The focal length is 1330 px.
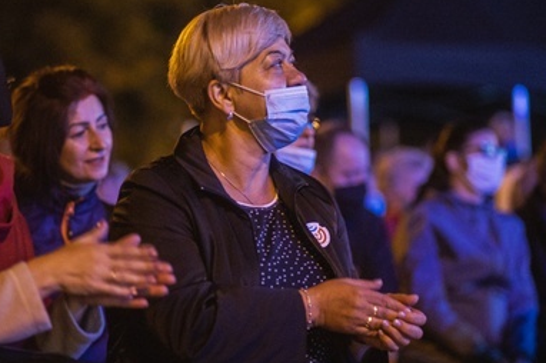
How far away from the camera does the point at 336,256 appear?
4637 mm

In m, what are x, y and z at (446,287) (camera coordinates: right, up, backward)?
(1.02, -0.62, -7.80)

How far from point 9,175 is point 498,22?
9.75 meters

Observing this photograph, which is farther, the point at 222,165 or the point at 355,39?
the point at 355,39

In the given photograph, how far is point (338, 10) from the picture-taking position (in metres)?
14.1

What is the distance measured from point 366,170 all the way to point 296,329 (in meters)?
3.70

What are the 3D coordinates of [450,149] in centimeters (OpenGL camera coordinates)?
(108, 19, -807)

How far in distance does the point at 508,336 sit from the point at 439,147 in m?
1.22

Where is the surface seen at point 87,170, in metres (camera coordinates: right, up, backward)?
(-0.81, 0.05, -5.81)

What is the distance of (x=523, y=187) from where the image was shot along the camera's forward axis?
9.56 metres

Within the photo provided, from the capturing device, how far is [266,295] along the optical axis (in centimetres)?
424

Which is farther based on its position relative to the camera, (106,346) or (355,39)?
(355,39)

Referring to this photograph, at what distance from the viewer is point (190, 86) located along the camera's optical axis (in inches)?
189

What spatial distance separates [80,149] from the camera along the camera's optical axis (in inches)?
228

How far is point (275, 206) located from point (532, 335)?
368cm

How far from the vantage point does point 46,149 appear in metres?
5.76

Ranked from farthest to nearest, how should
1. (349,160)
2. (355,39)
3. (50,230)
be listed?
(355,39), (349,160), (50,230)

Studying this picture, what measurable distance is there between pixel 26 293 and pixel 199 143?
4.25ft

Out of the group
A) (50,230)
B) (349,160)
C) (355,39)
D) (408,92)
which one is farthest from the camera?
(408,92)

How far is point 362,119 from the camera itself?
1344 cm

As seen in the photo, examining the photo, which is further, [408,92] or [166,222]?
[408,92]

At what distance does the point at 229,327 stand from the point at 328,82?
9050mm

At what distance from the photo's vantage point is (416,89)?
51.9 feet
